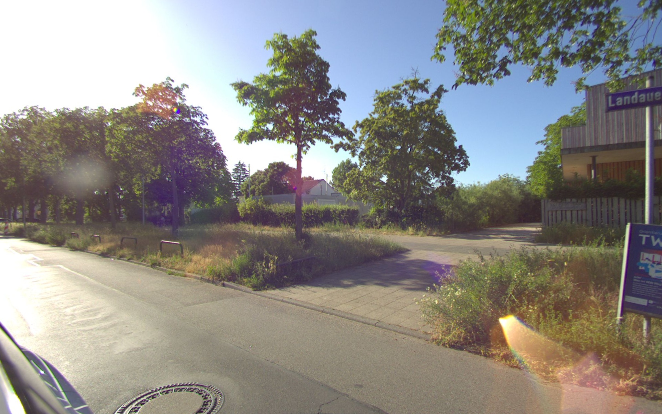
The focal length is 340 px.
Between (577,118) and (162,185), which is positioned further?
(577,118)

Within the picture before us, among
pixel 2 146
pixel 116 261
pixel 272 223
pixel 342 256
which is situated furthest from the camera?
pixel 2 146

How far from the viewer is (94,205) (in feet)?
168

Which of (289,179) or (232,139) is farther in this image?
(289,179)

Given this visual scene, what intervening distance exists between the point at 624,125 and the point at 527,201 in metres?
10.8

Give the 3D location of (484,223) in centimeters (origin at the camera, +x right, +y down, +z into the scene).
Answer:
(960, 101, 2078)

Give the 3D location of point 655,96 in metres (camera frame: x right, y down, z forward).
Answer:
(3.23, -1.04, 3.37)

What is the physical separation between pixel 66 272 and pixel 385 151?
508 inches

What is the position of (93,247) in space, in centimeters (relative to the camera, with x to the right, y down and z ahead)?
(-1061, 184, 1568)

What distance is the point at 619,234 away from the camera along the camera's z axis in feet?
35.4

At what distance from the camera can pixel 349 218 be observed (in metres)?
20.3

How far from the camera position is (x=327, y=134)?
1047cm

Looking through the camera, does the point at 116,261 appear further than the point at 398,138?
No

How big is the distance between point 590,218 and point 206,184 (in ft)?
116

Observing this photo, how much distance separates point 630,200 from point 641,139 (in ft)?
23.6

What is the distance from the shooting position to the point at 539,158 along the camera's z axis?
165 feet

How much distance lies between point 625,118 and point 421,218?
11.1 metres

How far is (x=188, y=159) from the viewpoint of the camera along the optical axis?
17.1 m

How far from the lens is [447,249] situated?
1114 cm

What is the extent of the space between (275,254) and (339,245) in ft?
6.63

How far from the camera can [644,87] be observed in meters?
3.48

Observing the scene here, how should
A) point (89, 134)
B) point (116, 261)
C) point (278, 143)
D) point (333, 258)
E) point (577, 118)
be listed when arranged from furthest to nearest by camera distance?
point (577, 118), point (89, 134), point (116, 261), point (278, 143), point (333, 258)

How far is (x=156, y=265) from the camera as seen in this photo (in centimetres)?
1018
